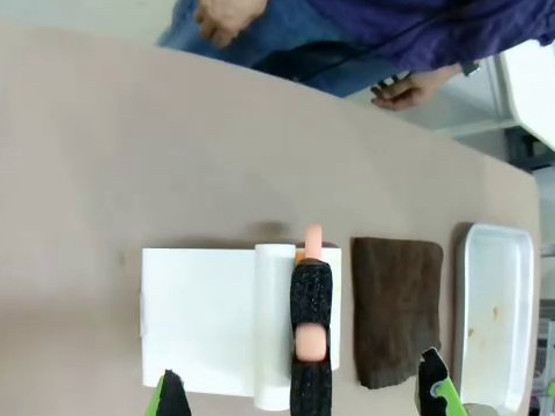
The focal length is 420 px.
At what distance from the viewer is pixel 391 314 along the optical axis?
441mm

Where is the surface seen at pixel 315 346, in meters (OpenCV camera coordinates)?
(0.019, 0.067, 0.197)

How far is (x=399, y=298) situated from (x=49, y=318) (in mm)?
360

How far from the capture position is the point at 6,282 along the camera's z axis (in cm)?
23.4

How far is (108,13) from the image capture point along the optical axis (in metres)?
1.068

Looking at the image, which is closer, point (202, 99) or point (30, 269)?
point (30, 269)

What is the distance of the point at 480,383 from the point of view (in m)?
0.600

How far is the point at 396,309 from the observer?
44.8 centimetres

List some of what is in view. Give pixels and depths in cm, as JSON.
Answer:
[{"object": "lint roller", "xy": [310, 335], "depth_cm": 19.8}]

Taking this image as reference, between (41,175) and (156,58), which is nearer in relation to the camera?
(41,175)

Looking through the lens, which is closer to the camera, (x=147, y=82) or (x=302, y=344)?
(x=302, y=344)

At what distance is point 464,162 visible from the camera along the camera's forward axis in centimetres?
60.5

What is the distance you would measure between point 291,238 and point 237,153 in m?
0.092

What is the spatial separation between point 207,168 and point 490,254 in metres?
0.519

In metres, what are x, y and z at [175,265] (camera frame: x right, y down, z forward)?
(-0.073, 0.040, 0.290)

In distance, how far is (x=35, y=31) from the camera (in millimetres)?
257

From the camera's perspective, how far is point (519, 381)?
698 mm

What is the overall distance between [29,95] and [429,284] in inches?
18.47
